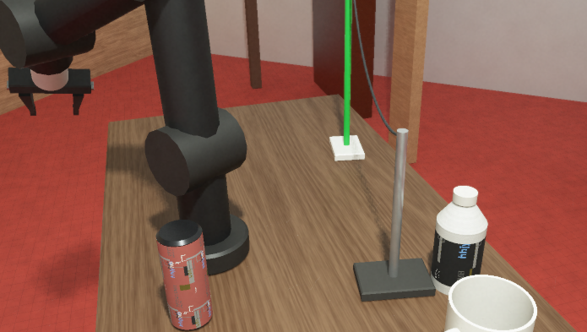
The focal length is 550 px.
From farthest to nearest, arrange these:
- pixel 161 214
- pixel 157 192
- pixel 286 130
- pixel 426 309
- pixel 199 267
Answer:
pixel 286 130
pixel 157 192
pixel 161 214
pixel 426 309
pixel 199 267

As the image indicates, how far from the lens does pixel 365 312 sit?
0.707 m

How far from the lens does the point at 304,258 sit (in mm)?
815

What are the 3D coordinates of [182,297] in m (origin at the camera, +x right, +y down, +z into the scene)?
(-0.132, 0.156, 0.664)

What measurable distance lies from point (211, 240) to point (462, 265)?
1.128ft

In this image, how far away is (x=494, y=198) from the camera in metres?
2.249

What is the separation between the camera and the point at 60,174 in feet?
8.394

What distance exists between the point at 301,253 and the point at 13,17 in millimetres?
498

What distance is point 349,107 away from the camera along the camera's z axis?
1.078 m

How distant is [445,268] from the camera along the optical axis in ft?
2.347

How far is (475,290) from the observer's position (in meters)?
0.600

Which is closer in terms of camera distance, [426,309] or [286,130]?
[426,309]

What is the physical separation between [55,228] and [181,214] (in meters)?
1.582

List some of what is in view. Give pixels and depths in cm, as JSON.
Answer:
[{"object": "bottle", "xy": [458, 240], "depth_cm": 68.8}, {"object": "can", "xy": [185, 274], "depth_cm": 64.9}]

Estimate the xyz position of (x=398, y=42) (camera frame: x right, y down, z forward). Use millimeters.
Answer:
(461, -543, 2421)

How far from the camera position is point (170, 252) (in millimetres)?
634

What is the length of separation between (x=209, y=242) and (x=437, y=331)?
1.086ft
